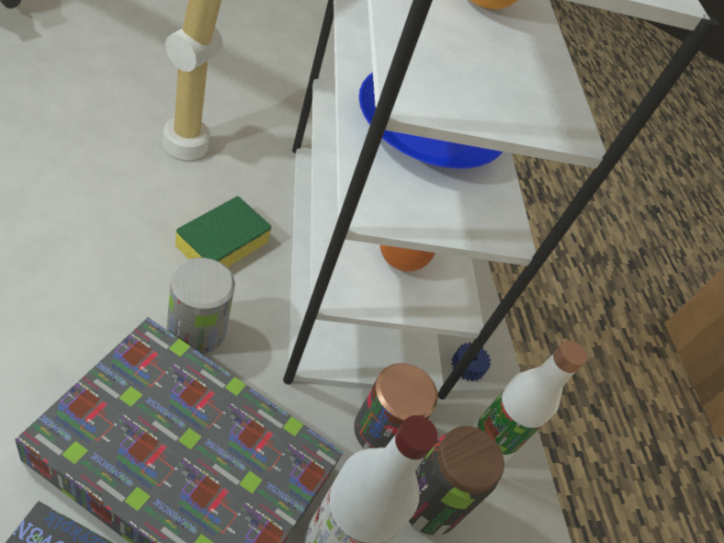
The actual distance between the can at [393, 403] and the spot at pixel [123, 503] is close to 29.7 centimetres.
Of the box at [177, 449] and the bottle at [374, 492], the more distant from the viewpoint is the box.
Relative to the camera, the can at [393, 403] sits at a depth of 77.8 centimetres.
